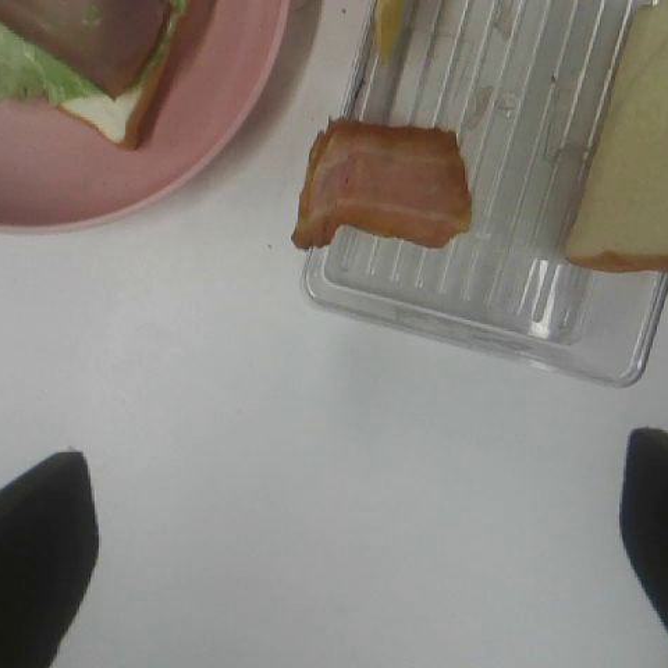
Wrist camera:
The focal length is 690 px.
Question: Identify the one nearer the gripper fingertips: the pink plate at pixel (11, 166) or the bacon at pixel (386, 181).
(A) the bacon
(B) the pink plate
Answer: (A) the bacon

